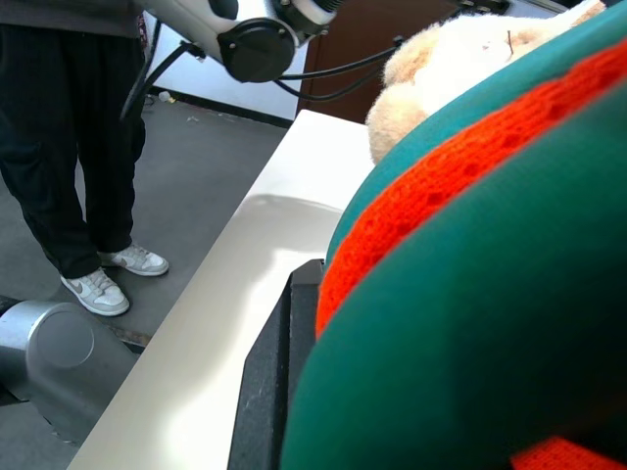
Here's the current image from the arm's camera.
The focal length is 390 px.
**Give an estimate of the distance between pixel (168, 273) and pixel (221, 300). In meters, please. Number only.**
1.146

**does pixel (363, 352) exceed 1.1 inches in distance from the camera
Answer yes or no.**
yes

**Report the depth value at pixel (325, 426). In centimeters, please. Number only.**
6.1

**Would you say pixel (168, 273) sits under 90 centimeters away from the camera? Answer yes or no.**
no

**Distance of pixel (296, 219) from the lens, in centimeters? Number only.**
41.7

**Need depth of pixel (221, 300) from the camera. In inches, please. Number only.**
12.2

